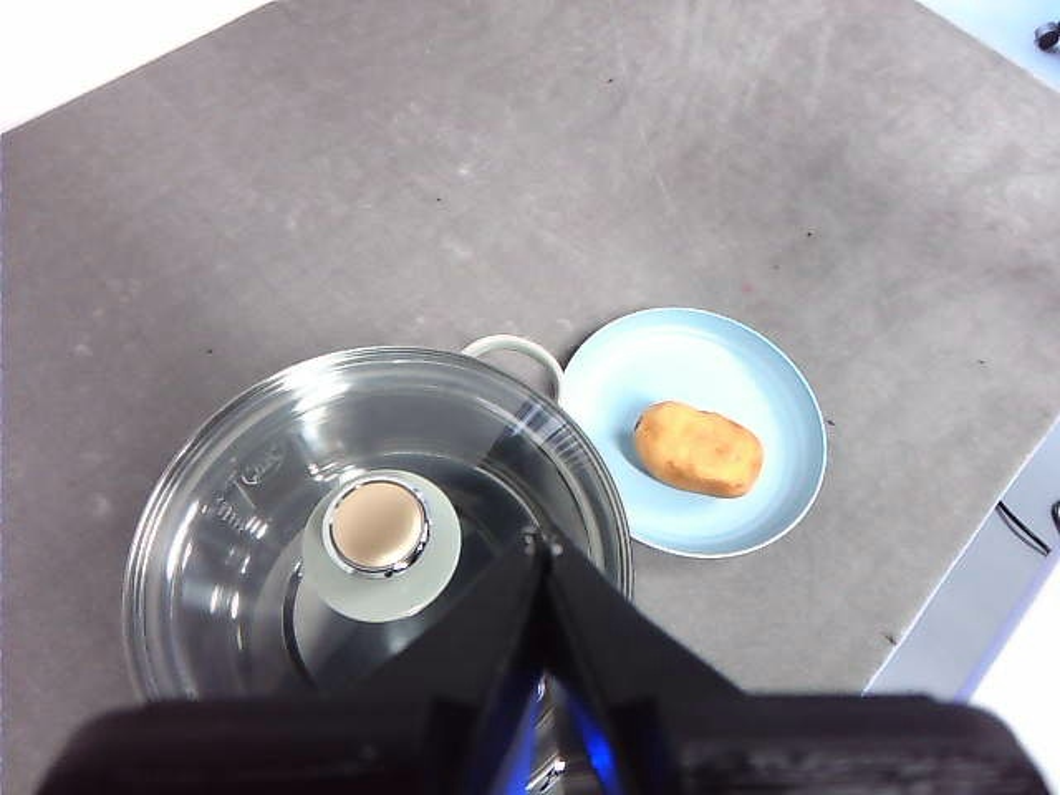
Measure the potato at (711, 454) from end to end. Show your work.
Real span ≈ 8.8 cm
Endpoints: (635, 432), (759, 468)
Span in the image = sqrt((759 - 635)^2 + (468 - 432)^2) = 129 px
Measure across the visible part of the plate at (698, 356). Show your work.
Real span ≈ 20.2 cm
Endpoints: (642, 312), (765, 544)
Span in the image = sqrt((765 - 642)^2 + (544 - 312)^2) = 263 px
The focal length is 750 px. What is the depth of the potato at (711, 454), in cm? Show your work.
Distance = focal length * real span / span in the image = 750 * 8.8 / 129 = 51.2 cm
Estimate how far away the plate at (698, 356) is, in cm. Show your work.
Distance = focal length * real span / span in the image = 750 * 20.2 / 263 = 57.6 cm
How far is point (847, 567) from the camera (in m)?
0.538
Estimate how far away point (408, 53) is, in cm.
73.6
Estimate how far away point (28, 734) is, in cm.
44.8
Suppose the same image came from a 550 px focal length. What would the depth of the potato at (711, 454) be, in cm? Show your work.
Distance = focal length * real span / span in the image = 550 * 8.8 / 129 = 37.5 cm
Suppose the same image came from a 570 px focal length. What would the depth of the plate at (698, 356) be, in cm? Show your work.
Distance = focal length * real span / span in the image = 570 * 20.2 / 263 = 43.8 cm
